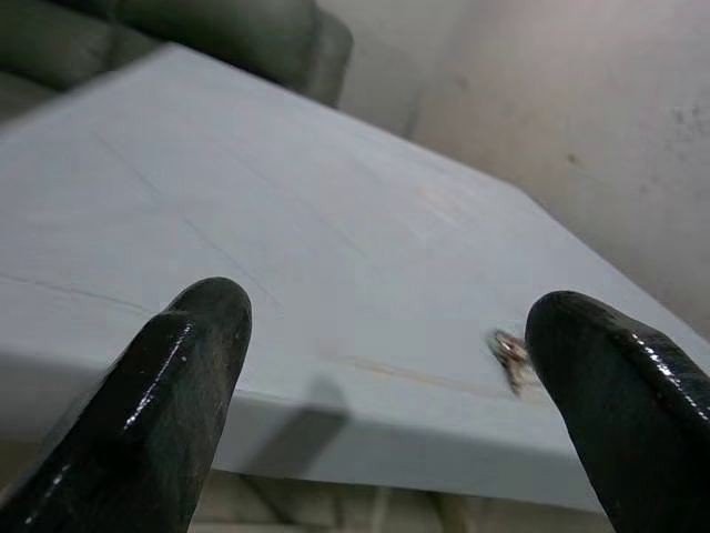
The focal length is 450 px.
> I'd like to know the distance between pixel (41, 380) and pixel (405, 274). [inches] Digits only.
9.3
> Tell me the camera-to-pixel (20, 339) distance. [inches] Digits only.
5.6
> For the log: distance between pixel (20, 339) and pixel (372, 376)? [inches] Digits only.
5.3
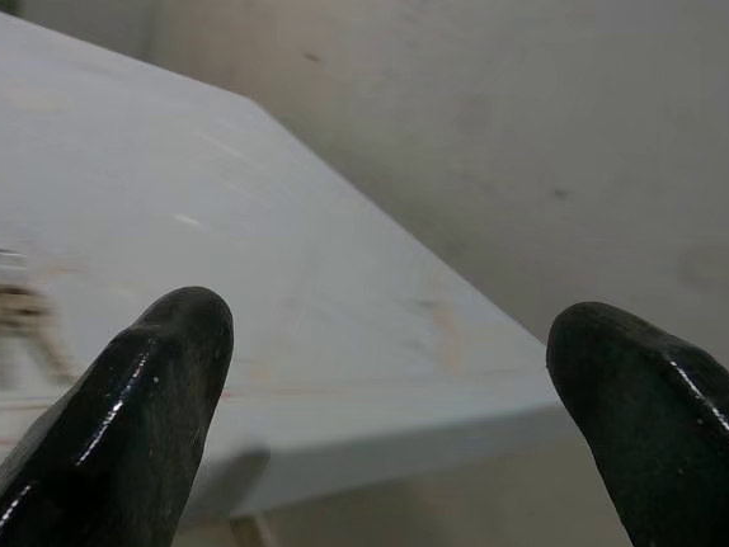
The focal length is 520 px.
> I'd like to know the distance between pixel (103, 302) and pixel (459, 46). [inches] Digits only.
28.0
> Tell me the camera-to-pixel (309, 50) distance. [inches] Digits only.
38.2
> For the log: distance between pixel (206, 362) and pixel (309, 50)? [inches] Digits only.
39.1
